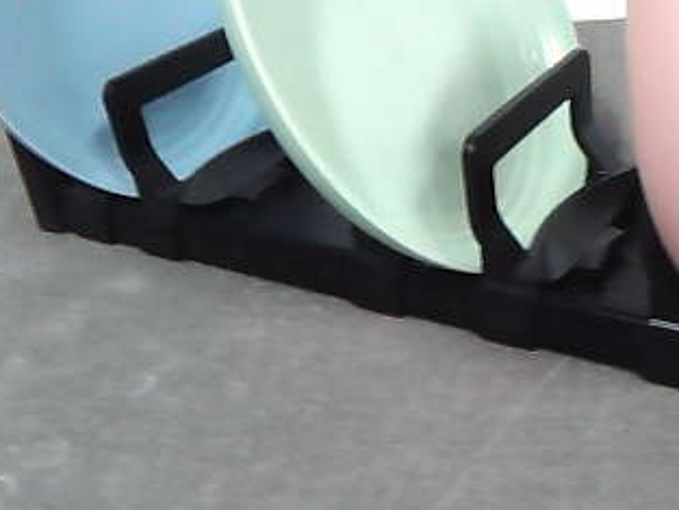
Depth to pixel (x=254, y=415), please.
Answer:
34.6 cm
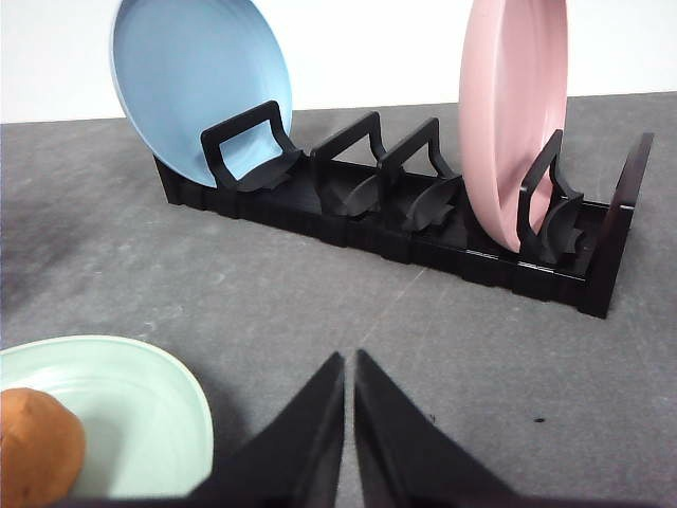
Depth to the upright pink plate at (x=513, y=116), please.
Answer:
35.8 cm
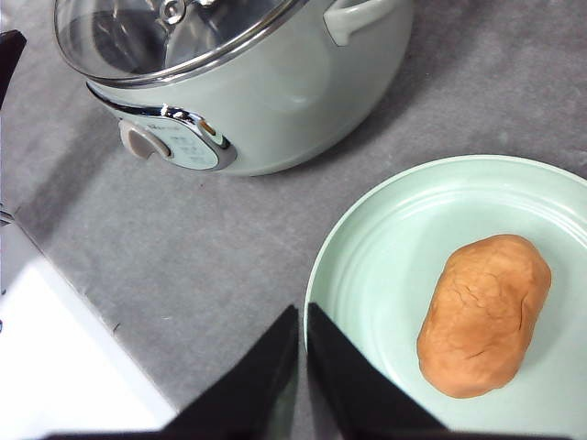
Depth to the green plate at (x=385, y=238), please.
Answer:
28.5 cm
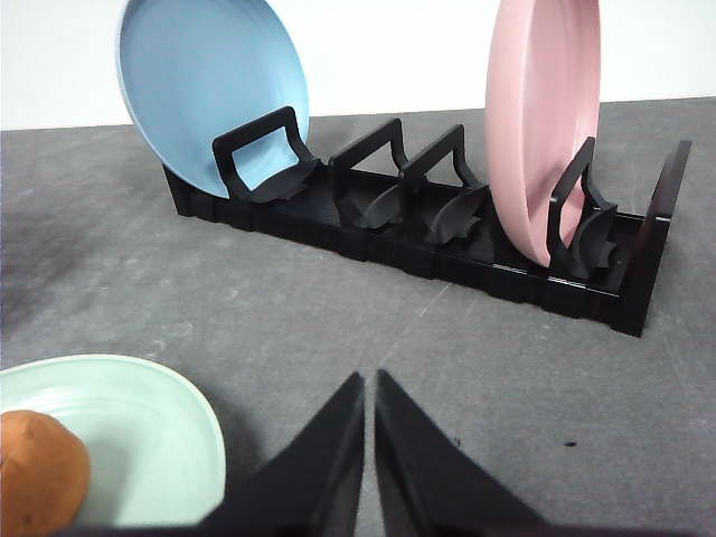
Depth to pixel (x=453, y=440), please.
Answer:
24.9 cm
